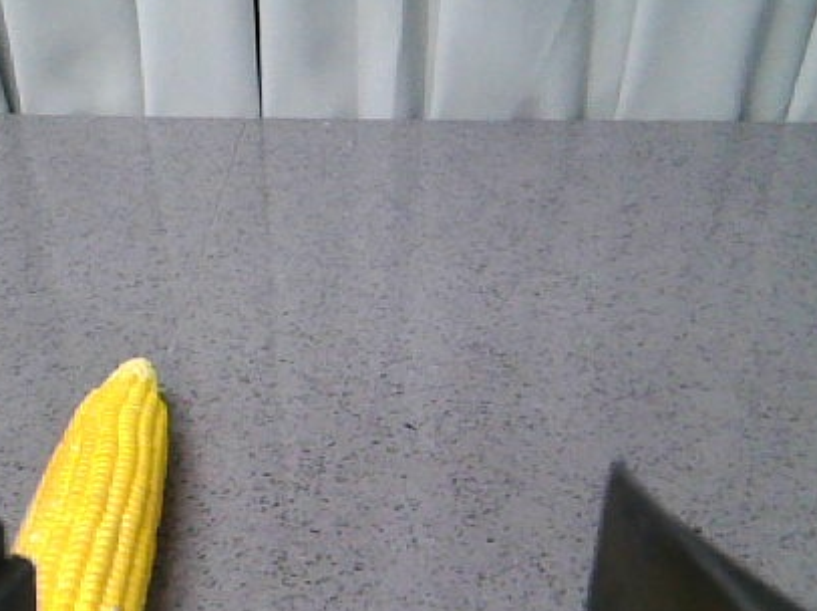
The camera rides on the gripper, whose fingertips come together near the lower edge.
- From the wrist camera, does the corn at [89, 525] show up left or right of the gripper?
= left
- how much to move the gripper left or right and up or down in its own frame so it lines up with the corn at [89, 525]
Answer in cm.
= left by 7.4, down by 12.1
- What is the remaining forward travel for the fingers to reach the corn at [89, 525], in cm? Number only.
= 20.0
